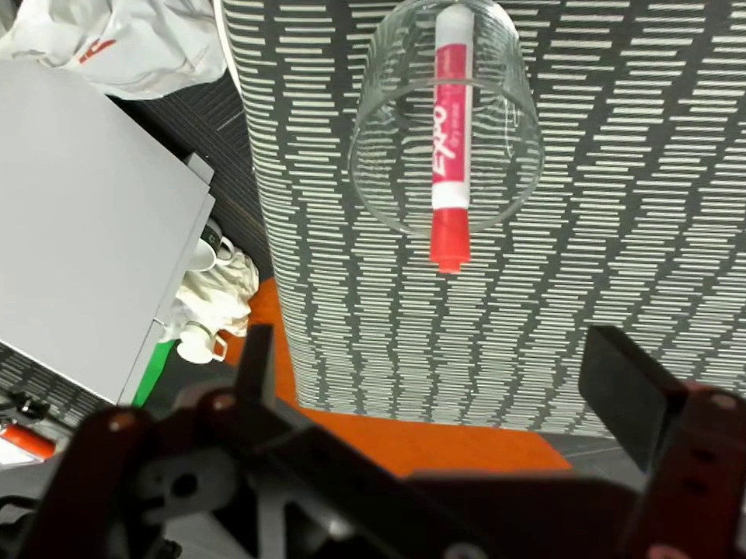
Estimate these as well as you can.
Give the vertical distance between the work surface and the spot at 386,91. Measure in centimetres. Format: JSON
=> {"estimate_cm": 1.9}
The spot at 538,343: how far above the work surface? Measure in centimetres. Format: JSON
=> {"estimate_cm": 0.0}
